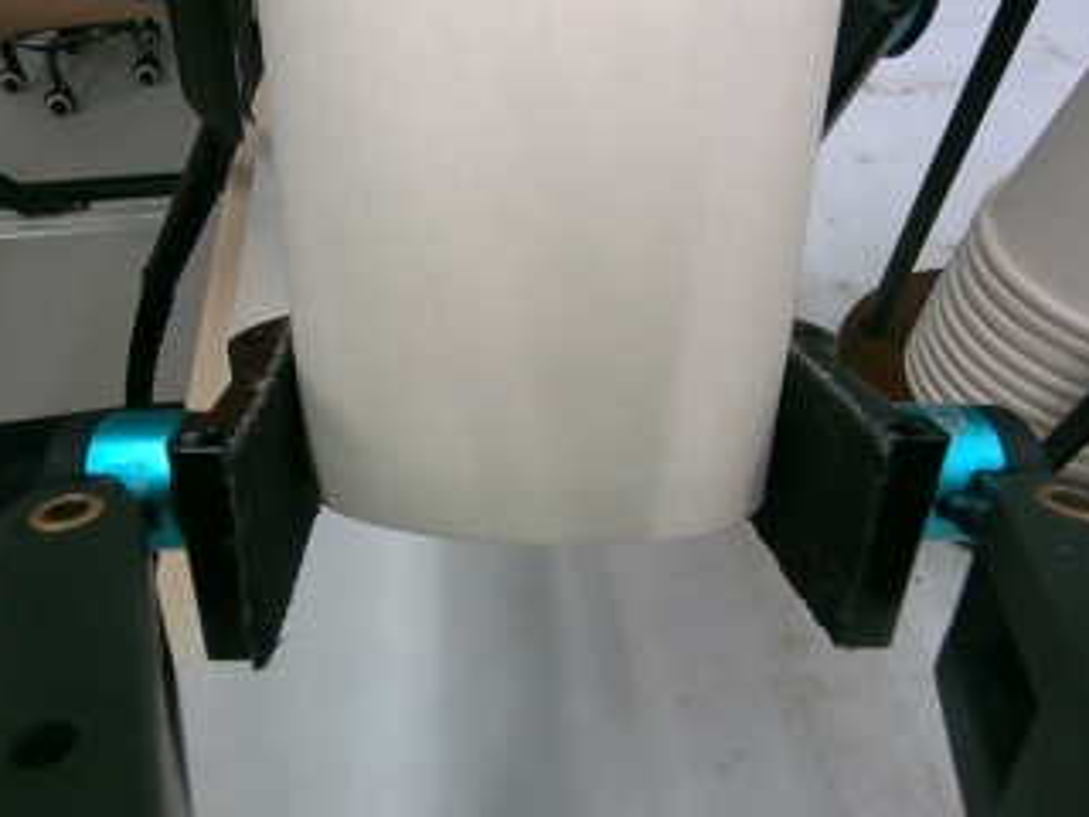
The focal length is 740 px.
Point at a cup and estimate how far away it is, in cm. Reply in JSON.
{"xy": [546, 257], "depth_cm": 7.0}
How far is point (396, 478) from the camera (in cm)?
8.1
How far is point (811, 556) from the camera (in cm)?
8.6
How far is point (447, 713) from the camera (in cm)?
16.7
